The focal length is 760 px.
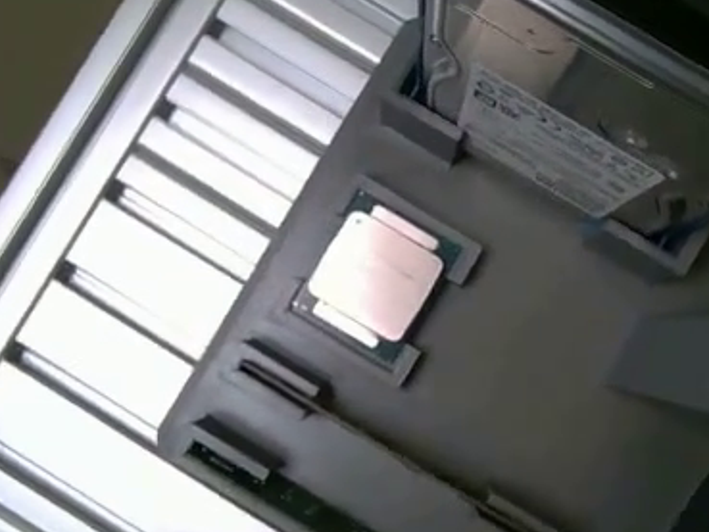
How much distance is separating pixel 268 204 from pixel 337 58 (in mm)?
68

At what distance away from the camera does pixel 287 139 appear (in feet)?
1.059

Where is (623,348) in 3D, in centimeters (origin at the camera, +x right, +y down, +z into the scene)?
(10.8, 3.3, 29.5)

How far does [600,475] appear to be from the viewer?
0.957ft

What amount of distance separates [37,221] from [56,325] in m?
0.047

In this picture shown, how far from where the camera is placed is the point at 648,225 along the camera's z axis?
253 mm

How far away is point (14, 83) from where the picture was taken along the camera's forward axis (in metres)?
1.257

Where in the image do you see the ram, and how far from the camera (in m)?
[346, 527], 0.288 m

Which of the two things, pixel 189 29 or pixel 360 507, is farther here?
pixel 189 29

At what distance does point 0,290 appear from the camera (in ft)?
1.082

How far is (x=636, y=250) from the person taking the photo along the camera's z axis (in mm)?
265

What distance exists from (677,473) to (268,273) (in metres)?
0.183

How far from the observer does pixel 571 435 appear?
294 millimetres

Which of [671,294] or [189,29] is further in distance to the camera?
[189,29]

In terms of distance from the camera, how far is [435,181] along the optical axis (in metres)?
0.308

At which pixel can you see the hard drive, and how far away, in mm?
(596, 112), 194 mm

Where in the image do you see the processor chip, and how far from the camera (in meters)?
(375, 271), 0.293 meters

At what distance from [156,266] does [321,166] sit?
0.081 metres

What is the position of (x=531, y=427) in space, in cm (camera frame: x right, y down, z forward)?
(7.1, 6.5, 29.6)

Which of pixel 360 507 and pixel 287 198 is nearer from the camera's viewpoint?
pixel 360 507
